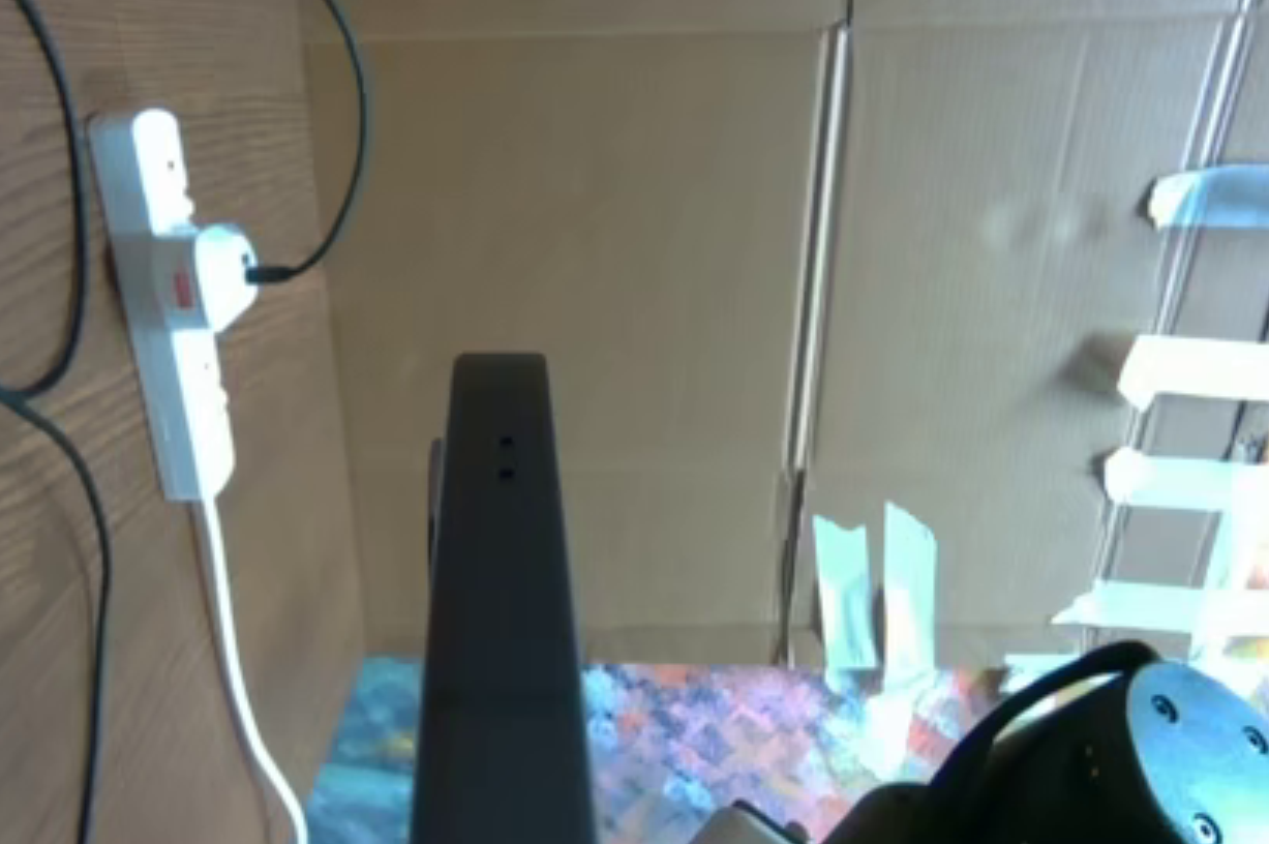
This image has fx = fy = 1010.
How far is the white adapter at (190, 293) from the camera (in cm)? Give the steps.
Real span ≈ 20.4 cm
Endpoints: (153, 109), (229, 480)
Span in the image = √((229 − 153)² + (480 − 109)²) = 379 px
Depth = focal length × real span / span in the image = 1010 × 20.4 / 379 = 54.4 cm
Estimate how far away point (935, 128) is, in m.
0.84
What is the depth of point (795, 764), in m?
1.14
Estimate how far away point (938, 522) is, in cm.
99.4
